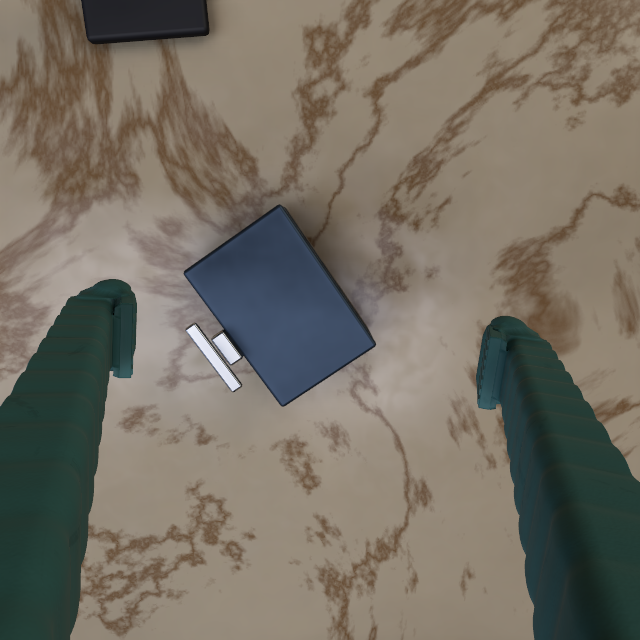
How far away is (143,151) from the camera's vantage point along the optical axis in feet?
1.406

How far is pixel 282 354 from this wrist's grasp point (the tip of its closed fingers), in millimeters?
108

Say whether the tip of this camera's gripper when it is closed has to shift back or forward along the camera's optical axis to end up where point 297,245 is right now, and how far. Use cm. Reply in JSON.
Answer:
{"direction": "forward", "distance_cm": 8.8}

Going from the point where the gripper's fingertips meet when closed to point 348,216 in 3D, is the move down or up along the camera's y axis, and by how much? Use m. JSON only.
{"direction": "up", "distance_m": 0.096}

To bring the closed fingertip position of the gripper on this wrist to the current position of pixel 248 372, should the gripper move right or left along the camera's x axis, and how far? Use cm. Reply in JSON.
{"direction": "left", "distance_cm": 5.7}

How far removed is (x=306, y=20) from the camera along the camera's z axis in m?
0.412

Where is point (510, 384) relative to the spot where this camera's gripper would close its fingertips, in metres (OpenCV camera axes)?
(0.089, 0.018, -0.070)

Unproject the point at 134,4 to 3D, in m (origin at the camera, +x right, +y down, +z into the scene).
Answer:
(-0.139, -0.236, 0.397)

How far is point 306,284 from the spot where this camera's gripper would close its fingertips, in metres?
0.101

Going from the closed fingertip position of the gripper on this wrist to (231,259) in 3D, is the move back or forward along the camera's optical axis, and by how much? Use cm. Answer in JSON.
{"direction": "forward", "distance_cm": 8.9}

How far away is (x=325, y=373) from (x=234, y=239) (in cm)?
12.3

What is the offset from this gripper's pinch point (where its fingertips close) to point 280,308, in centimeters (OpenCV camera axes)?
(-2.4, -1.9, 9.7)

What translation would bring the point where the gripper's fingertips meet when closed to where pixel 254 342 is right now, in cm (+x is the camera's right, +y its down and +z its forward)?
(-4.4, 0.7, 10.2)

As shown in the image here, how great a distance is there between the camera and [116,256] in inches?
17.51

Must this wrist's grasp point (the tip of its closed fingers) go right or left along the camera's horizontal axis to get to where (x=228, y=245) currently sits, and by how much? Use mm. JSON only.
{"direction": "left", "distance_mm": 62}

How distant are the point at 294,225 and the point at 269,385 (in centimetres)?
12.4

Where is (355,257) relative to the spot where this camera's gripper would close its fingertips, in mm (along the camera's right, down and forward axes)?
(36, -63, 145)

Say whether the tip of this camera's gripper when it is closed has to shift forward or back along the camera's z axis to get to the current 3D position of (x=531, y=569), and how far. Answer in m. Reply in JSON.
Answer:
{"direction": "back", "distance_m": 0.178}

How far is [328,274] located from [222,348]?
96 millimetres

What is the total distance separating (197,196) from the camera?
436mm
